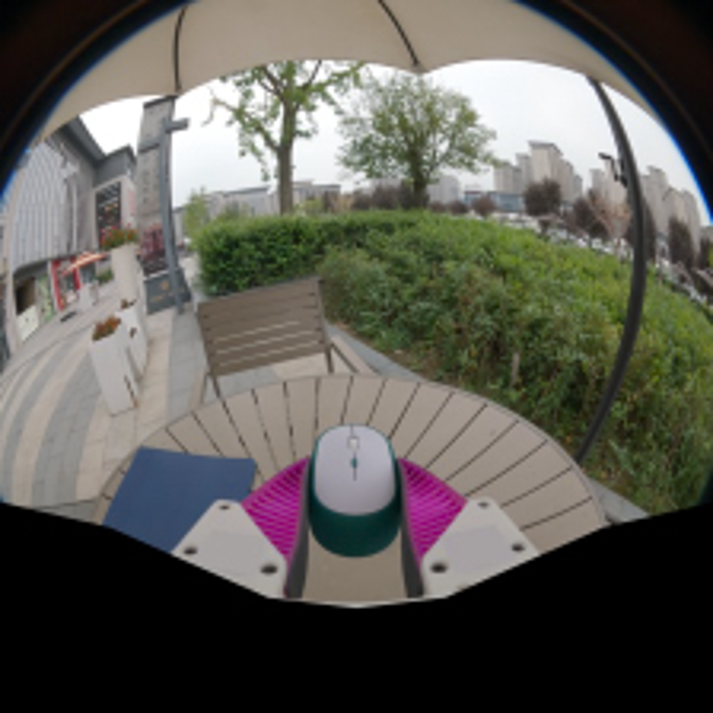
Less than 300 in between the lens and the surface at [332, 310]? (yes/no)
Yes
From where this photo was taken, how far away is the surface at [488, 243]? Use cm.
The surface at [488, 243] has a depth from the camera of 234.8 cm.
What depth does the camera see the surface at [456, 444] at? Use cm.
In this image, the depth of the surface at [456, 444] is roughly 39.1 cm.
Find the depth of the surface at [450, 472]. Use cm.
The surface at [450, 472] sits 34.4 cm from the camera.
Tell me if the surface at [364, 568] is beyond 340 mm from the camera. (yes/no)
No
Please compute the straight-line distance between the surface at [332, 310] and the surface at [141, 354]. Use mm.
The real-world distance between the surface at [332, 310] and the surface at [141, 354] is approximately 2083 mm.
